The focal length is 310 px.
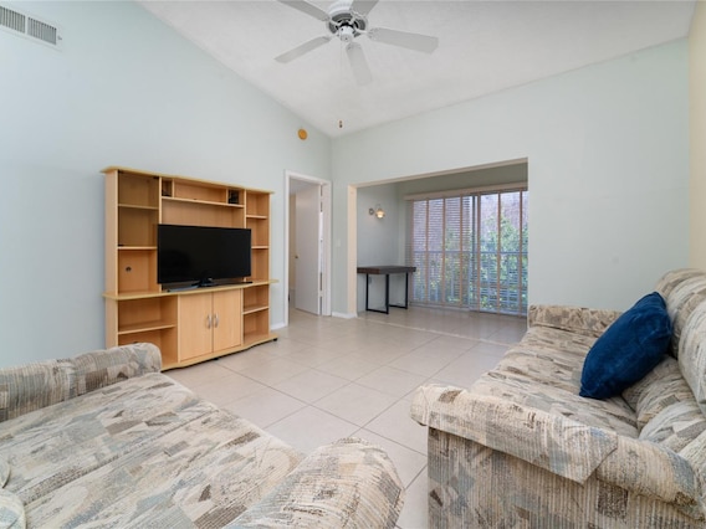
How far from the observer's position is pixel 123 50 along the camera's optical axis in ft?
9.84

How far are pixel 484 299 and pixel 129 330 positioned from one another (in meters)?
5.31

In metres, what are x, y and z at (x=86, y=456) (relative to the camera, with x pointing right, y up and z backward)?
(-0.90, -0.65, -1.05)

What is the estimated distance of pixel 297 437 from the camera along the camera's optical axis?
6.12ft

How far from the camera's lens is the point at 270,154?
4.33 metres

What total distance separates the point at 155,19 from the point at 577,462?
466 centimetres

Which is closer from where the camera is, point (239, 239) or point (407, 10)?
point (407, 10)

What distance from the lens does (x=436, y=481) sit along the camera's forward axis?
43.3 inches

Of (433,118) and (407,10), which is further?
(433,118)

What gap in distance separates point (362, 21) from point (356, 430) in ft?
9.53

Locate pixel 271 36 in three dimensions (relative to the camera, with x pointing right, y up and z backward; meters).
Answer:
(-0.83, 2.34, -3.15)

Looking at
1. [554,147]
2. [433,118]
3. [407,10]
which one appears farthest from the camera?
[433,118]

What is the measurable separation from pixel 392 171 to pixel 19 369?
4.16 metres

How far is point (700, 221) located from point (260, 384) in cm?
372

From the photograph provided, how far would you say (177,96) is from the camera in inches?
134

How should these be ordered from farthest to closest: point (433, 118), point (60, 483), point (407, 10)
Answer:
point (433, 118) → point (407, 10) → point (60, 483)

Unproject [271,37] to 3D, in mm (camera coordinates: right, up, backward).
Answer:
(-831, 2339, -3172)

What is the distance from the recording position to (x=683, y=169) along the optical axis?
2.56 m

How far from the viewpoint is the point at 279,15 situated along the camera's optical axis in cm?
285

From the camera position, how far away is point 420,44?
2301 millimetres

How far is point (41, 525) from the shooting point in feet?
2.59

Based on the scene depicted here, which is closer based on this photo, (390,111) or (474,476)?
(474,476)

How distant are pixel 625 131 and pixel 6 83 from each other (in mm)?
5255
